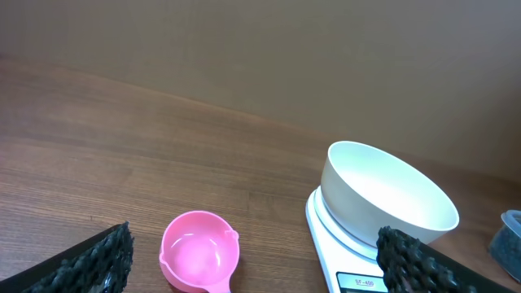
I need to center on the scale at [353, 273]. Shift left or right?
right
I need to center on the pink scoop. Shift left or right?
left
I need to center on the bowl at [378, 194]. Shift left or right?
right
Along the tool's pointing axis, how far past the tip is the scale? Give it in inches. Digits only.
5.0
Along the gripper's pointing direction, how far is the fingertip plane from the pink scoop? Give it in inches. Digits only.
5.0
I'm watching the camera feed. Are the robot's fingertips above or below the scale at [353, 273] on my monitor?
above
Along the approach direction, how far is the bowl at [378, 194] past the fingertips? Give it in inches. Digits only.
10.1
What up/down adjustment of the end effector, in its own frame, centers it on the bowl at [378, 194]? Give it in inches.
down: 6.6
